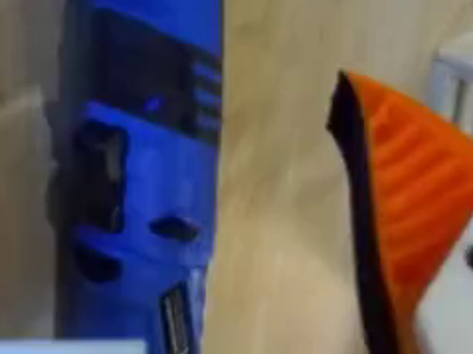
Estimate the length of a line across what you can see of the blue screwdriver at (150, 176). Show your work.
Real span: about 4.4 cm
Endpoints: (71, 174), (217, 178)
Apparent span = sqrt((217 - 71)^2 + (178 - 174)^2) = 146 px
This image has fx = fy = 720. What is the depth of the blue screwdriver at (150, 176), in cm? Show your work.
Depth = focal length * real span / apparent span = 720 * 4.4 / 146 = 21.7 cm
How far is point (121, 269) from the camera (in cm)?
21.1
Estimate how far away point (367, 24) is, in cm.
31.0
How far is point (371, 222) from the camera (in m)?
0.163
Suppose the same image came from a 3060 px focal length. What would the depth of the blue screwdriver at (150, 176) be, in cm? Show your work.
Depth = focal length * real span / apparent span = 3060 * 4.4 / 146 = 92.2 cm
